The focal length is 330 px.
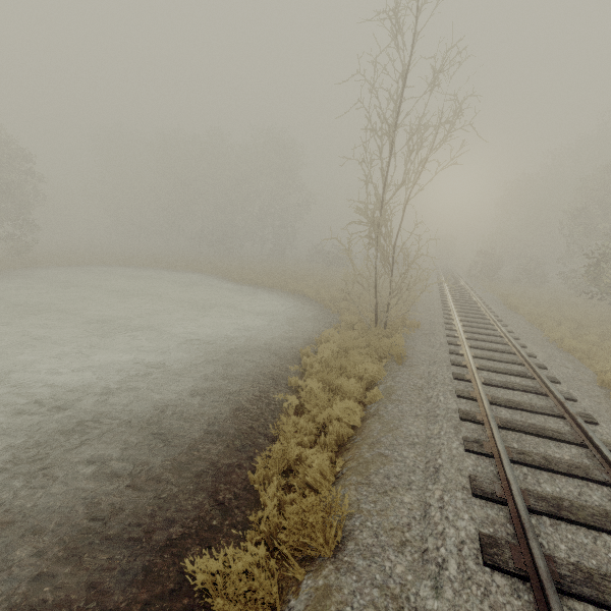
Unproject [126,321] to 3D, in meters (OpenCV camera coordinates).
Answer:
(-7.62, 0.67, 14.03)

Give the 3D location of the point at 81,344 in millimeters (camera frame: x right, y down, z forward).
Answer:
(-7483, 1314, 11046)

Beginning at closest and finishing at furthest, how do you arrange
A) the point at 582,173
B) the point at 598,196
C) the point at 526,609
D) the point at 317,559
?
the point at 526,609, the point at 317,559, the point at 598,196, the point at 582,173

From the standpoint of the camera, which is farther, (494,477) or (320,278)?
(320,278)

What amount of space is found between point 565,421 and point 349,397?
4.23 metres

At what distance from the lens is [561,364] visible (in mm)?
9832

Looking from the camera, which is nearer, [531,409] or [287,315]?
[531,409]

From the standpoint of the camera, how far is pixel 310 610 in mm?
3079

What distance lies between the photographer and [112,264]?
32141 mm

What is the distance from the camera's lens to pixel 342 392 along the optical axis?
25.2 ft

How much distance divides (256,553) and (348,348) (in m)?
7.42

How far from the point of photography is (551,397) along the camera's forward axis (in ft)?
23.0

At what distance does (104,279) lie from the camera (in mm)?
24205

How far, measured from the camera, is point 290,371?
9.61 m

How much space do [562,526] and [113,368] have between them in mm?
10146

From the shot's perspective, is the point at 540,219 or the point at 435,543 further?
the point at 540,219

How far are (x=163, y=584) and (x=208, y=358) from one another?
691cm

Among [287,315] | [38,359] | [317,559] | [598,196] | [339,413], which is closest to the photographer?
[317,559]

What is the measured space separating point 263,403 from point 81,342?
758 cm

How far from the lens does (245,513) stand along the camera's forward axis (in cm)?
466

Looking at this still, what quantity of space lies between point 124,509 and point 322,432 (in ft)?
10.7
